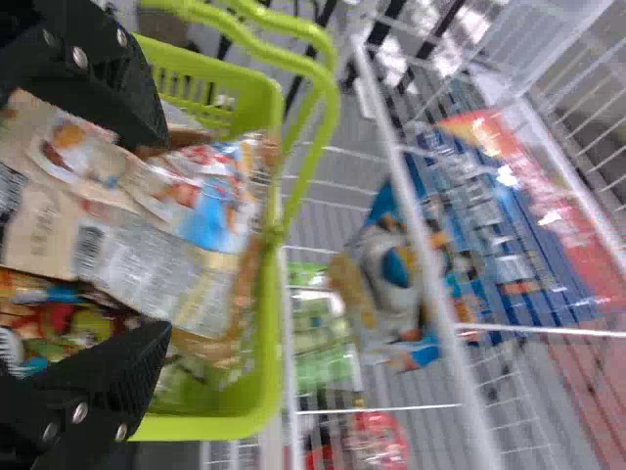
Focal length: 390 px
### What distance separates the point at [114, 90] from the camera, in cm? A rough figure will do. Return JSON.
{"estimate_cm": 11}

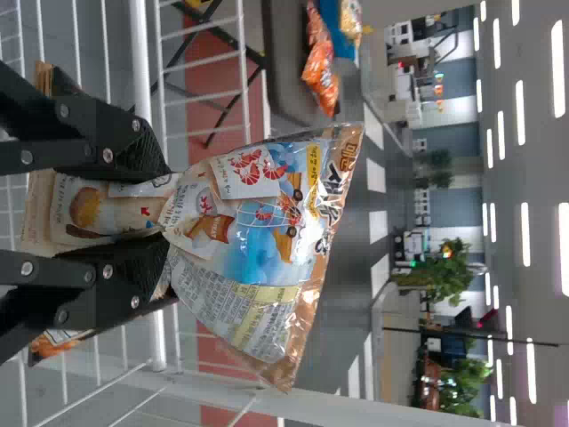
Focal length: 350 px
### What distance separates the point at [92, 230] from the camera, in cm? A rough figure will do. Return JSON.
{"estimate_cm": 18}

